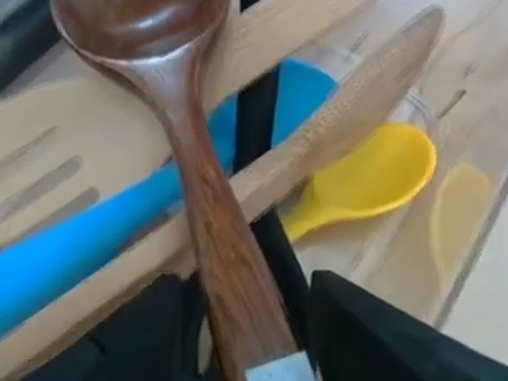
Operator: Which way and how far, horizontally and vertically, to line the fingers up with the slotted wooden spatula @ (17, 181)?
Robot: Needs 7.5 centimeters to the left and 0.5 centimeters up to point at the slotted wooden spatula @ (17, 181).
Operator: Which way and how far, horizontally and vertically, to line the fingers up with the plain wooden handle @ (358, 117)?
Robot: Needs 4.1 centimeters to the right and 2.6 centimeters up to point at the plain wooden handle @ (358, 117).
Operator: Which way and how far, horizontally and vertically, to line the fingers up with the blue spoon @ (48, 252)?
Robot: Needs 4.7 centimeters to the left and 0.5 centimeters up to point at the blue spoon @ (48, 252).
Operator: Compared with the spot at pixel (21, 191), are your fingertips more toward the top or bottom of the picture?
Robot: The fingertips are closer to the bottom edge than the spot at pixel (21, 191).
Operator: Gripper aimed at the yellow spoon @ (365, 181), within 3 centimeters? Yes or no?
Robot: no
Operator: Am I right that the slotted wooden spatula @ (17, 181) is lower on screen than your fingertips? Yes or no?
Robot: No.
